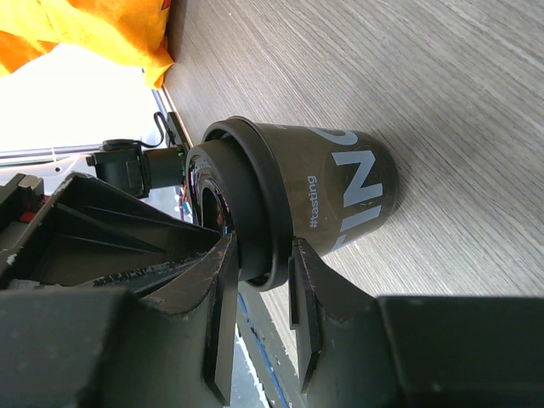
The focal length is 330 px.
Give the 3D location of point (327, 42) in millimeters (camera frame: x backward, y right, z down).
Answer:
(-232, 38, -112)

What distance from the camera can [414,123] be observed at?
0.185 m

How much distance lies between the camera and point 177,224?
172 millimetres

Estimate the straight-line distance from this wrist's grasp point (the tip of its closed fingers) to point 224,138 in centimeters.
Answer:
5.5

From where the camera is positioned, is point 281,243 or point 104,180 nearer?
point 281,243

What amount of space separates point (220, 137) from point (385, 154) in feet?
0.320

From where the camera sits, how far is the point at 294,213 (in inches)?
5.63

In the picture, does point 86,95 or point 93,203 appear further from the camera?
point 86,95

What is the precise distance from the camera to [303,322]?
3.59 inches

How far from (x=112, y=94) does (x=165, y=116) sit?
21.4 cm

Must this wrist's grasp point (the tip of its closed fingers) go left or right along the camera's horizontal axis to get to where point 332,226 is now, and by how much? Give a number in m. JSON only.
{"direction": "right", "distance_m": 0.032}

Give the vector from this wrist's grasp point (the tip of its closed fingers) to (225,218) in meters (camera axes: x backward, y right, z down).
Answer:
(-0.005, -0.019, -0.011)

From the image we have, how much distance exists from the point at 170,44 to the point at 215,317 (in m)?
0.555

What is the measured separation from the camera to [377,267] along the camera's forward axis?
22.7cm

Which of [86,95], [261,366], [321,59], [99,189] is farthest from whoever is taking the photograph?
[86,95]

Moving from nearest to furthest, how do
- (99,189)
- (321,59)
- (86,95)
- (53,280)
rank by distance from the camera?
(53,280) < (99,189) < (321,59) < (86,95)

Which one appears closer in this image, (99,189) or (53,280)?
(53,280)

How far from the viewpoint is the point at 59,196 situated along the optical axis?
0.139 m

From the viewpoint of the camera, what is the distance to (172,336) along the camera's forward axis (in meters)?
0.049

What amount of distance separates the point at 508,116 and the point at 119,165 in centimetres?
44.4

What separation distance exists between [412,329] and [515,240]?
0.506 feet

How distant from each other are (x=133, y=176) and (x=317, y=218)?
38.9 centimetres

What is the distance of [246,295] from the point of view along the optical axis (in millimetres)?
433

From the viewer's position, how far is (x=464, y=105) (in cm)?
16.0

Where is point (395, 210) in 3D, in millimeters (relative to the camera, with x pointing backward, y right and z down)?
(-206, 76, 4)

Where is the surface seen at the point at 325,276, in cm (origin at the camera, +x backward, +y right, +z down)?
(-9.5, 1.5, 2.1)

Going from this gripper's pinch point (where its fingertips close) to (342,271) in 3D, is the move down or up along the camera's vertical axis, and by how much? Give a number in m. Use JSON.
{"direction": "down", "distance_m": 0.035}
